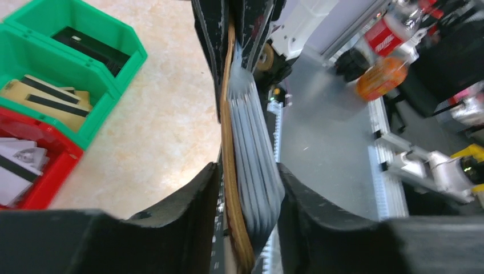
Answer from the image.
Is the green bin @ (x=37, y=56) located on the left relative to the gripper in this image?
Yes.
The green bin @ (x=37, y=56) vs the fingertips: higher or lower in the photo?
Higher.
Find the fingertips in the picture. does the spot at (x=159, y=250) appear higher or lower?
Lower.
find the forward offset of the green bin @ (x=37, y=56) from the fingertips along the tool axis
Approximately 0.270 m.
